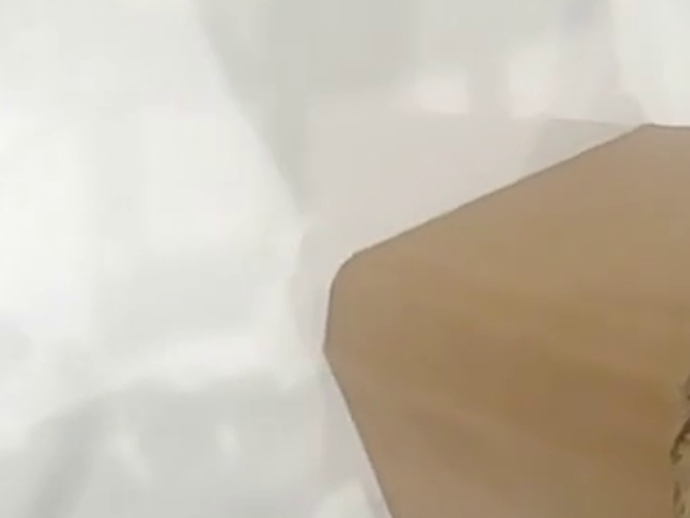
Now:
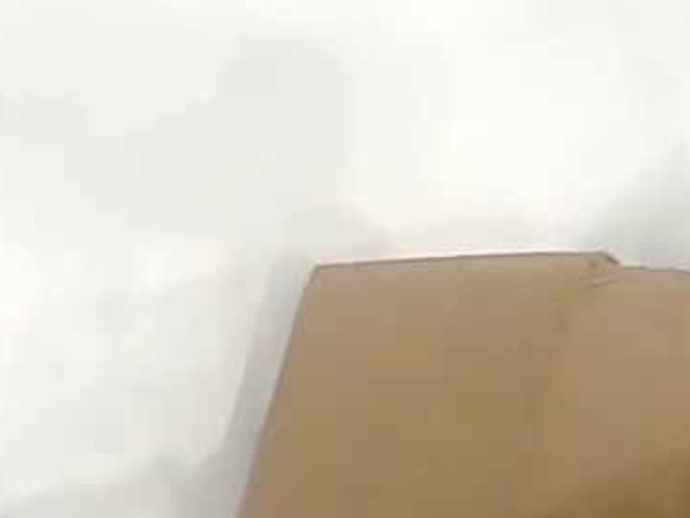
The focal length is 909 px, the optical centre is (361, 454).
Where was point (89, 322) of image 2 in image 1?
[201, 119]
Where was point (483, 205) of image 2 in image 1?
[667, 39]
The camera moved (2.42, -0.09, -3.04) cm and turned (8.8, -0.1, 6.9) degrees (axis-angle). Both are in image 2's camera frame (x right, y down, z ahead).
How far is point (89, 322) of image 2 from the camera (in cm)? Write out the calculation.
Same point in image 1: (201, 119)
Lens distortion: small
Without the rotation = (201, 119) rotated by (-8.8, 0.1, -6.9) degrees = (180, 290)
Shift in x = 180 - 89 = 91 px
Pixels from centre = 180 - 361 = -181 px
Depth = (focal length × move right - pixels from centre × move ahead) / shift = (909 × 2.42 - (-181) × (-3.04)) / 91 = (2199.78 - 550.24) / 91 = 1649.54 / 91 = 18.1 cm
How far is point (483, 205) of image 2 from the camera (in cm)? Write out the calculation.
Same point in image 1: (667, 39)
Lens distortion: too large to triangulate
Estimated depth ≈ 22.7 cm
